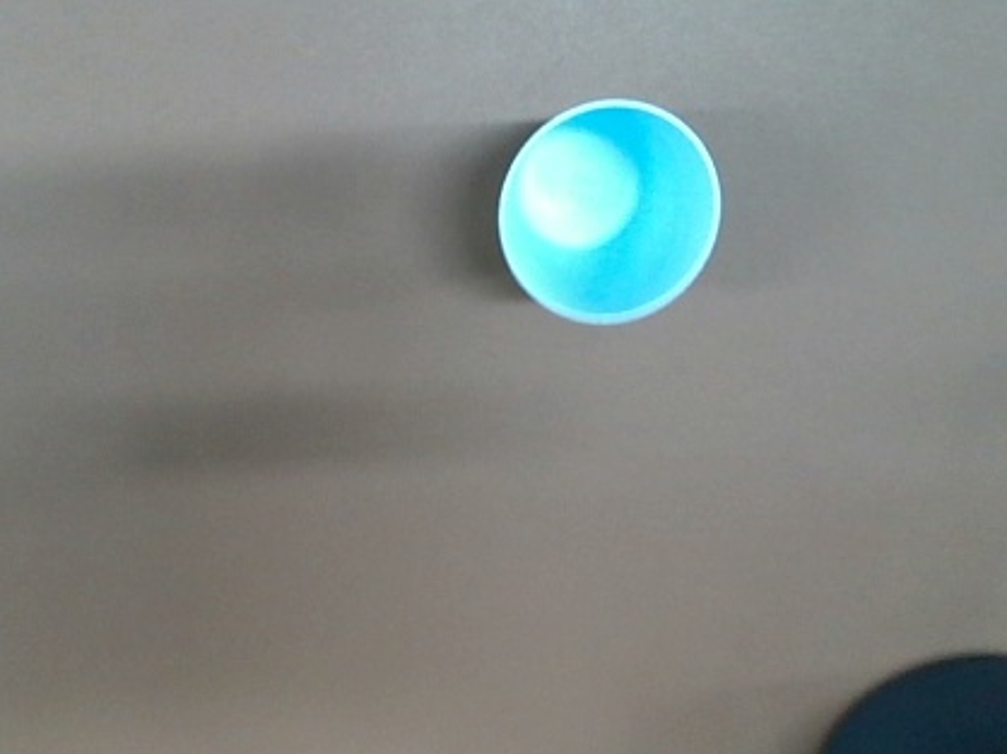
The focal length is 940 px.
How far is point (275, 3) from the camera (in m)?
0.37
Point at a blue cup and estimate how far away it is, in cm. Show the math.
Pixel: (610, 193)
Endpoints: (499, 211), (719, 211)
Size in the image = 719 - 499 = 220 px
True size: about 8.6 cm
Depth = focal length * true size / size in the image = 940 * 8.6 / 220 = 36.7 cm
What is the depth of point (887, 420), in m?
0.43
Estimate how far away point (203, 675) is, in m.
0.49
